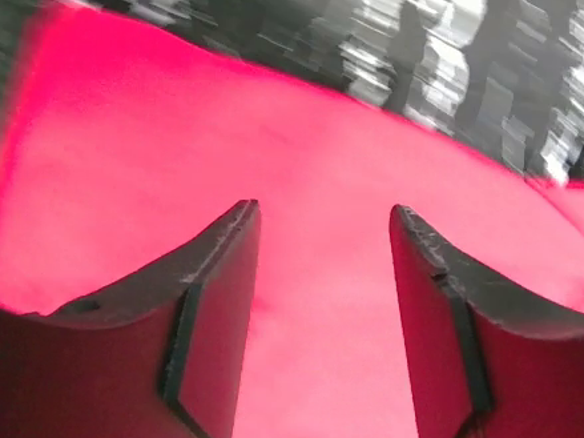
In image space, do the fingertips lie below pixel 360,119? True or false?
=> True.
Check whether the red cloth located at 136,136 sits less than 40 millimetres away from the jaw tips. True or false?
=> False.
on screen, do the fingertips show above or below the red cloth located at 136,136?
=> Below.
